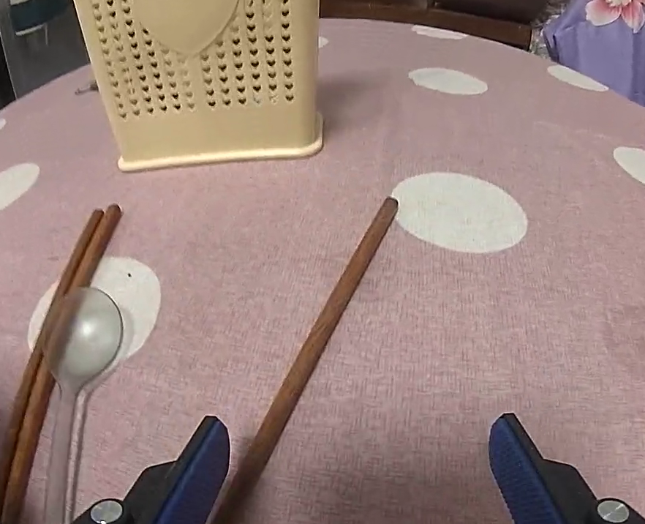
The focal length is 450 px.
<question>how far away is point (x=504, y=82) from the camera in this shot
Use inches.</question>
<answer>Roughly 14.6 inches</answer>
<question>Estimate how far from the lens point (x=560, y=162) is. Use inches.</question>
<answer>Roughly 10.3 inches</answer>
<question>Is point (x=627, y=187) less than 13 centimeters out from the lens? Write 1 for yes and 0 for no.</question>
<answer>0</answer>
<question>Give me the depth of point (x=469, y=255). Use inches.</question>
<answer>Roughly 7.7 inches</answer>
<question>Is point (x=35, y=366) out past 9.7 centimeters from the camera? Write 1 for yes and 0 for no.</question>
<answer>1</answer>
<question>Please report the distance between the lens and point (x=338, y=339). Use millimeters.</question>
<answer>Roughly 164 millimeters</answer>
